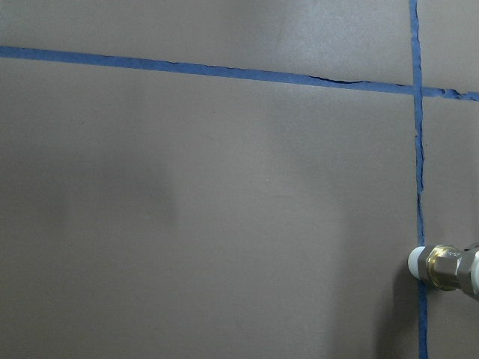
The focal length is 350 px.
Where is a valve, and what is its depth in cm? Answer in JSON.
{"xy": [447, 268], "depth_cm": 28.4}
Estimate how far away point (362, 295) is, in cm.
32.3
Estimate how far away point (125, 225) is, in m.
0.297
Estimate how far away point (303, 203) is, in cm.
32.4
